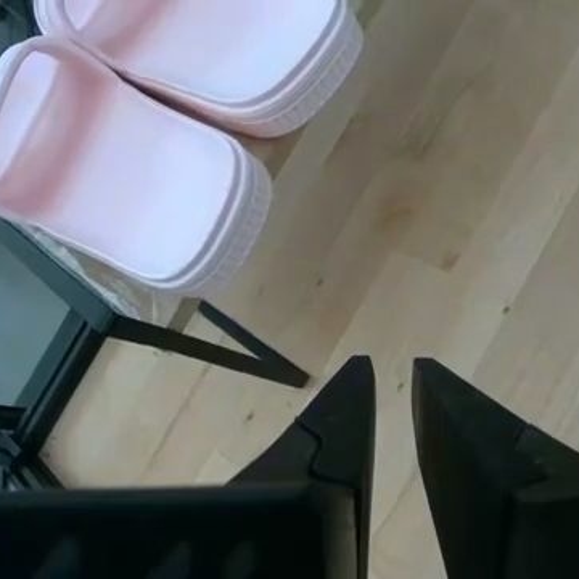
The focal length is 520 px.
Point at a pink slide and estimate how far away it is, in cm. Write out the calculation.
Location: (90, 166)
Opposite edges: (75, 247), (149, 100)
Span in the image = sqrt((149 - 75)^2 + (247 - 100)^2) = 165 px
True span: about 8.4 cm
Distance = focal length * true span / span in the image = 520 * 8.4 / 165 = 26.5 cm
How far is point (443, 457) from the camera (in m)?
0.084
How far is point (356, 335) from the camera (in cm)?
37.2
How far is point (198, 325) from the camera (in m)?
0.432
